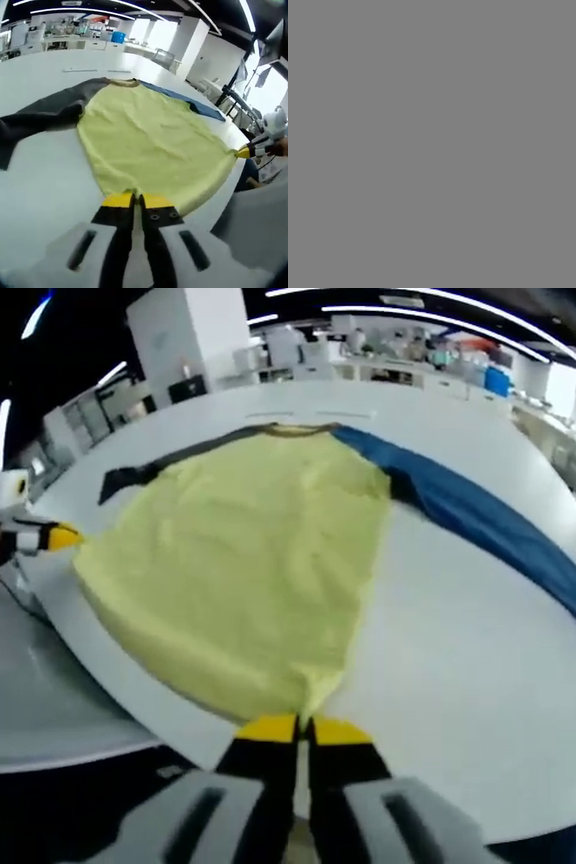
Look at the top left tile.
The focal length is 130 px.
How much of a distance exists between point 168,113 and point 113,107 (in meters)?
0.148

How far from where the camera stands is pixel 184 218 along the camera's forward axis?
0.506 ft

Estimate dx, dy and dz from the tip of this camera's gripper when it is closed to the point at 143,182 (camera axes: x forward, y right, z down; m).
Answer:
(0.048, 0.009, 0.005)

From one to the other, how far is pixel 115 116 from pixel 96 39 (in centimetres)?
246.0

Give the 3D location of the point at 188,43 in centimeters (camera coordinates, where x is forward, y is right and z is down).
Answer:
(303.4, 153.6, -328.0)

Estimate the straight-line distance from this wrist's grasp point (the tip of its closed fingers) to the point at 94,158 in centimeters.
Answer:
8.1

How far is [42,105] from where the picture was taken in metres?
0.198

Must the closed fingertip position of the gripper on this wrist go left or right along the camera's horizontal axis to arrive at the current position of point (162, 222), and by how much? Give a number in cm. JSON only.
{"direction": "right", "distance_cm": 2.2}

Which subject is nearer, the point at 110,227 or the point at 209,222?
the point at 110,227

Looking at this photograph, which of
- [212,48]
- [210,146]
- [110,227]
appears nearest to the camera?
[110,227]

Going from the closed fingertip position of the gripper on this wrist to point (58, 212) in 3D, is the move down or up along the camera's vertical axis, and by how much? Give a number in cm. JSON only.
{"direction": "down", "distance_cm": 2.9}

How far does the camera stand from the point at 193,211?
0.547 feet

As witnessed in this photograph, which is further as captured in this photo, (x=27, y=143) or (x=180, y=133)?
(x=180, y=133)

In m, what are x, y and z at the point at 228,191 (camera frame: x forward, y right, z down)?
(0.221, 0.187, 0.104)

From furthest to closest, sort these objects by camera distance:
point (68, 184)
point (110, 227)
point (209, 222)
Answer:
point (209, 222) > point (68, 184) > point (110, 227)

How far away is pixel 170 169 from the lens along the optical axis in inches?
8.10

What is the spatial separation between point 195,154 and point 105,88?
0.283 meters

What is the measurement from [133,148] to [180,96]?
37.9 centimetres

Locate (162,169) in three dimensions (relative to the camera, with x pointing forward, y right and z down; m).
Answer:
(0.202, 0.030, 0.040)

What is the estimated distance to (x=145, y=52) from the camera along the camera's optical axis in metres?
2.633

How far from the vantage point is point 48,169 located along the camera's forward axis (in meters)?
0.132

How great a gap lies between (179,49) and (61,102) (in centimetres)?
468.5

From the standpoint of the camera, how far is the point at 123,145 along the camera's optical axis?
205mm

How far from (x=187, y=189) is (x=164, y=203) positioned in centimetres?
11.1

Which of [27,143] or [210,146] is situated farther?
[210,146]

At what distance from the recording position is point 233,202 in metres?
0.208

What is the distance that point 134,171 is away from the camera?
18.0cm
